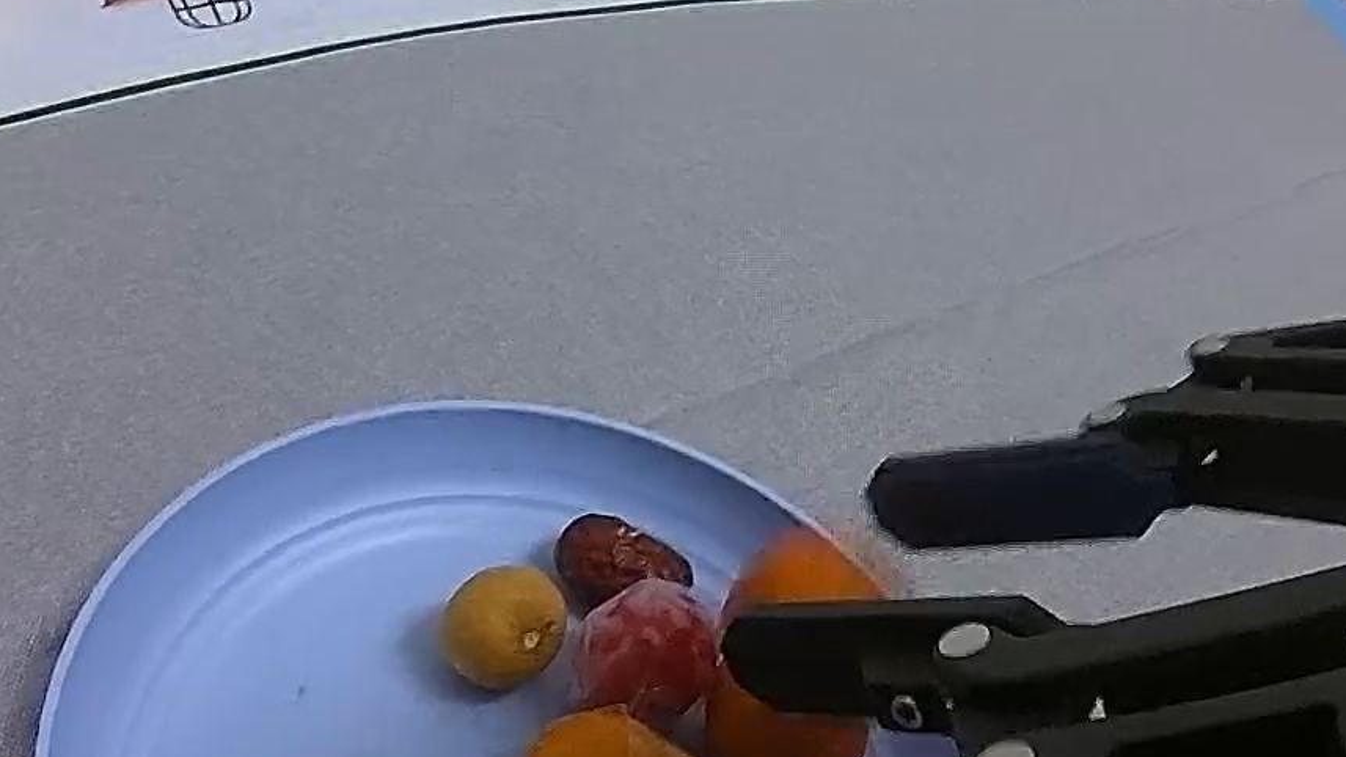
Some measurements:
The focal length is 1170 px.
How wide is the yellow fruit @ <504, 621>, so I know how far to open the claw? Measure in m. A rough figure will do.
Probably around 0.03 meters.
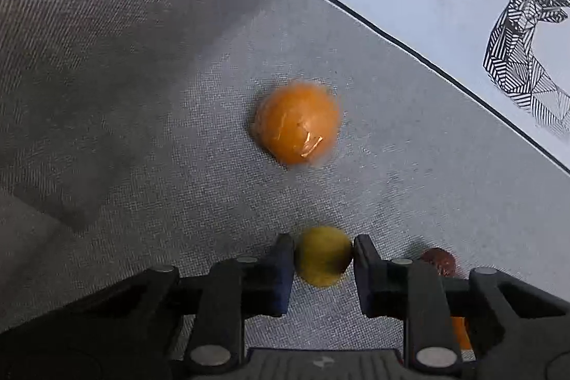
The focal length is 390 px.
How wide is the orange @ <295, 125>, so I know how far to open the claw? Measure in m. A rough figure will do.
Probably around 0.04 meters.
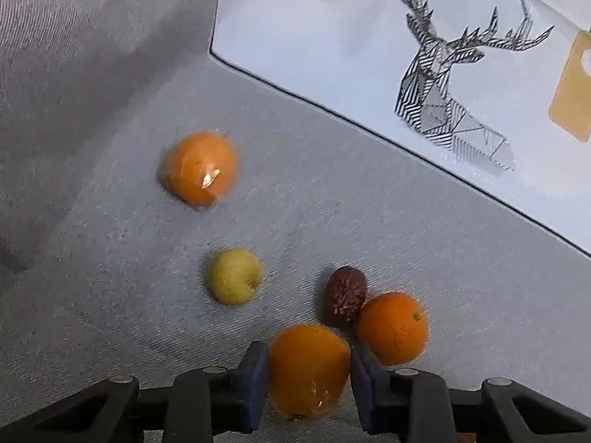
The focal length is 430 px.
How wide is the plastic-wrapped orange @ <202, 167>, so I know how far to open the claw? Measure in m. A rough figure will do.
Probably around 0.04 meters.
